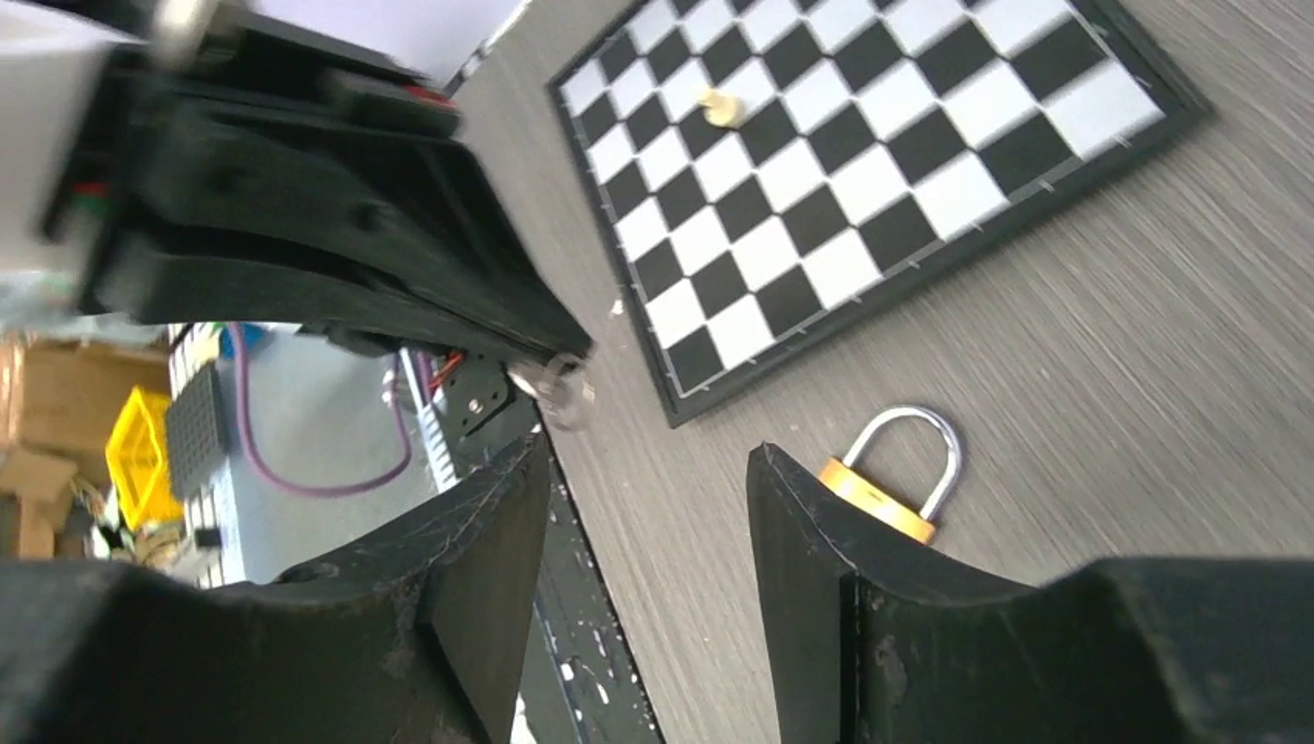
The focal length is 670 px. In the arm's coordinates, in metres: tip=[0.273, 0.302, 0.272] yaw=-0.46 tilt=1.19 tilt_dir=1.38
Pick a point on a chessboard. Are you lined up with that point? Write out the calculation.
Chessboard: at (945, 115)
Spot straight below the gripper: (918, 496)
Gap right in the picture ≈ 0.038 m
Gap up in the picture ≈ 0.201 m
Picture right, in the arm's axes = (cos(yaw), sin(yaw)) = (cos(-0.46), sin(-0.46)) = (0.896, -0.444)
Picture up, in the arm's axes = (-sin(yaw), cos(yaw)) = (0.444, 0.896)
Move = gap right · picture right + gap up · picture up = 0.038 · (0.896, -0.444) + 0.201 · (0.444, 0.896) = (0.123, 0.163) m
Target = tip + move = (0.273, 0.302) + (0.123, 0.163) = (0.396, 0.465) m
Distance to move = √(0.123² + 0.163²) = 0.204 m
Lined up (within 0.02 m)? 0.204 ≥ 0.02, so no
